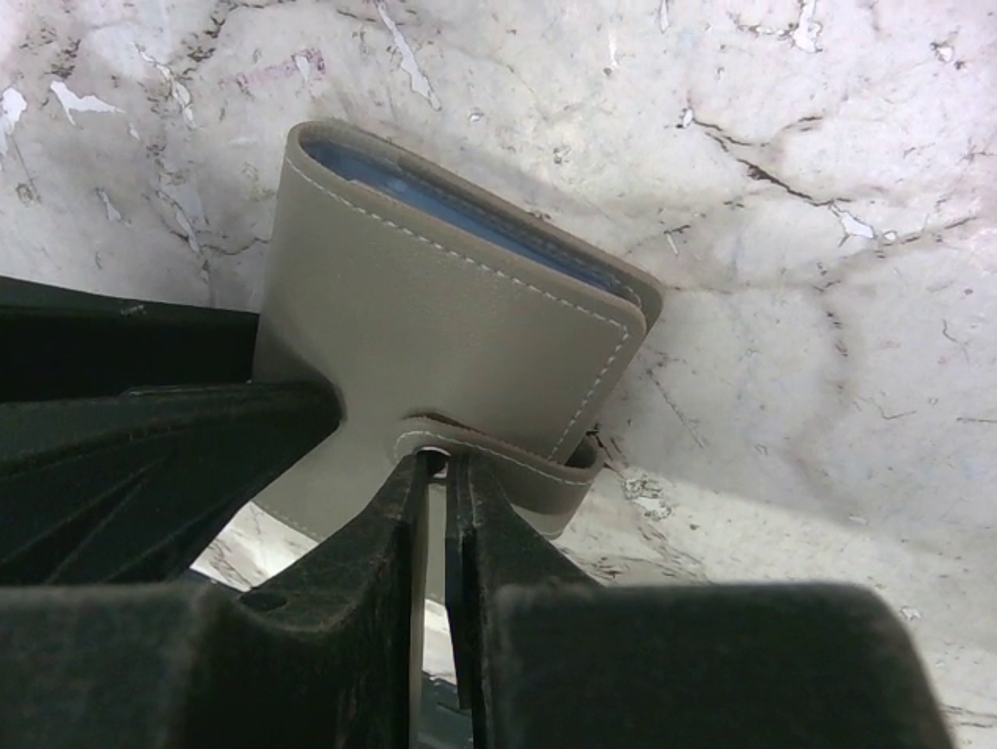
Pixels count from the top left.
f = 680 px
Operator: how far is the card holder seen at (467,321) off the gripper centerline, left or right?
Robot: The lateral move that lines the hand up with the card holder is 0.6 cm to the right.
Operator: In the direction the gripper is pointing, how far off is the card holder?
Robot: In the pointing direction, the distance still to close between the jaws and the card holder is 0.9 cm.
